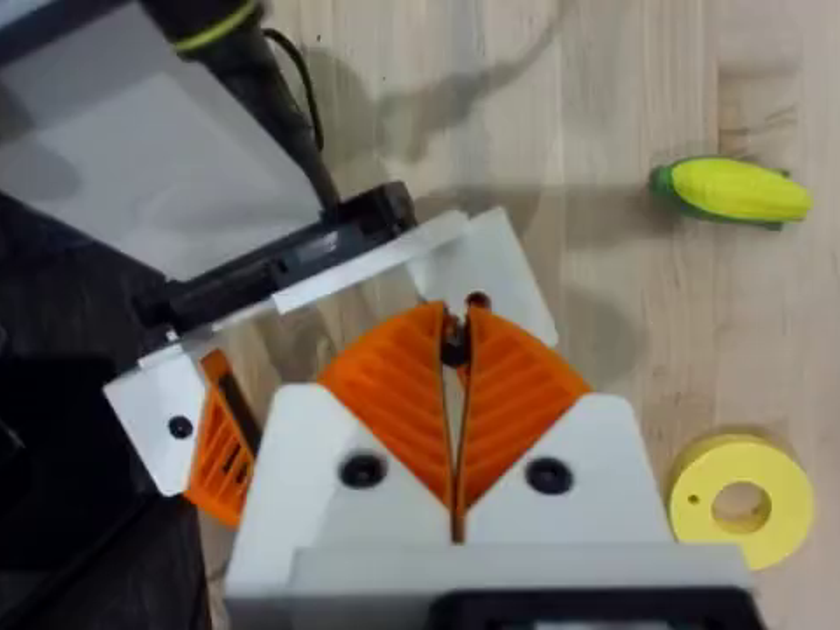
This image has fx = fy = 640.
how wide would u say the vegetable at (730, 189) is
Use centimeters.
Approximately 3.5 centimetres
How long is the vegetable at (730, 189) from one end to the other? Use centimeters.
Approximately 9.1 centimetres
